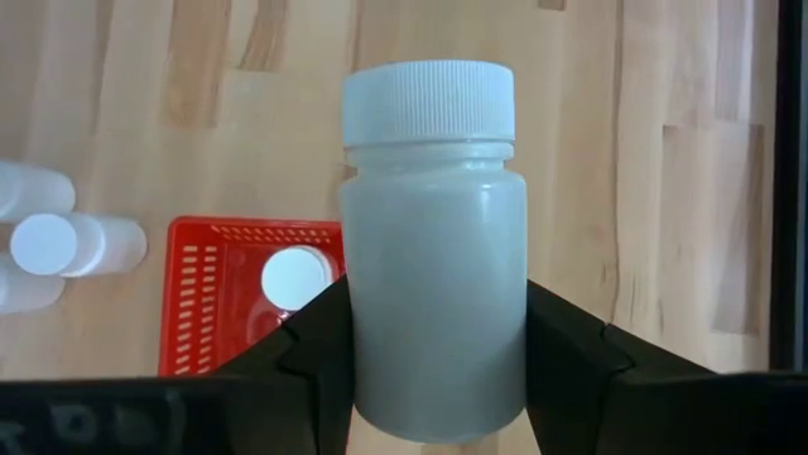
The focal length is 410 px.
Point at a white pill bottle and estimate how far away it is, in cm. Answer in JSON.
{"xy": [434, 239], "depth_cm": 7.4}
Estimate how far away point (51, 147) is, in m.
0.30
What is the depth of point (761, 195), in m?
0.33
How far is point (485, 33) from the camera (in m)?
0.33
